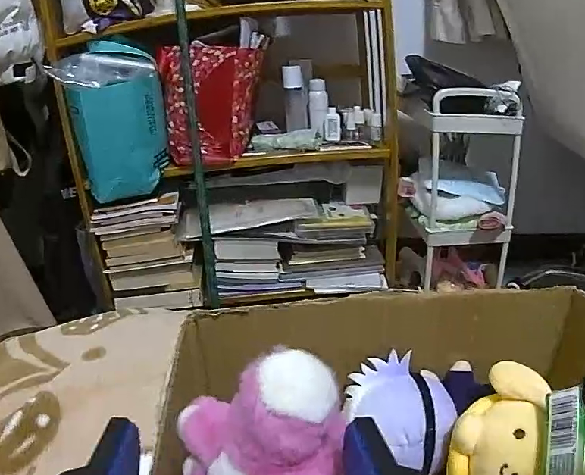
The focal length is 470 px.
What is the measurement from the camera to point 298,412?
11.2 cm

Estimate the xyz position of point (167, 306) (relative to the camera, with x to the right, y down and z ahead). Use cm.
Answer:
(-28.7, 15.6, 103.9)

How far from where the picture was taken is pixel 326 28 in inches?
44.27

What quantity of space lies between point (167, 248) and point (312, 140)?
1.278 feet

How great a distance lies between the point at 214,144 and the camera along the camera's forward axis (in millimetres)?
938

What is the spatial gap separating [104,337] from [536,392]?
379 millimetres

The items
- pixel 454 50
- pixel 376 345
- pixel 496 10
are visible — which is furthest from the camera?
pixel 454 50

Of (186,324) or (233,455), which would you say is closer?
(233,455)

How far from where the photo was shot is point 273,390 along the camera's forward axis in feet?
0.371

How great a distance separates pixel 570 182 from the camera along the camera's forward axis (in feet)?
4.306

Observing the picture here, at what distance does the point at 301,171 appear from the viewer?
3.453 ft

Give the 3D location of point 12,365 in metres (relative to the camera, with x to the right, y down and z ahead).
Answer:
(-0.286, 0.124, 0.404)

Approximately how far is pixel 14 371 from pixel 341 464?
40.9 cm

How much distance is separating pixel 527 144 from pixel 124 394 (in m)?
1.316

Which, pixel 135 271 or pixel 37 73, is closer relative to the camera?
pixel 37 73

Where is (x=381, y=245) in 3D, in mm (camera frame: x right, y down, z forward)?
(214, 17, 1113)

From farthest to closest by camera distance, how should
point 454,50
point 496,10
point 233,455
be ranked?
1. point 454,50
2. point 496,10
3. point 233,455

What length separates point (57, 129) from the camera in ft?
3.261

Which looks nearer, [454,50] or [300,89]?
[300,89]

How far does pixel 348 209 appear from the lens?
1093 mm

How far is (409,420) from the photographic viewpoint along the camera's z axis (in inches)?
9.18

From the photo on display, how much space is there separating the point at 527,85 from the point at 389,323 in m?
0.997

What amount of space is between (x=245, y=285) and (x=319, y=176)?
0.303 m
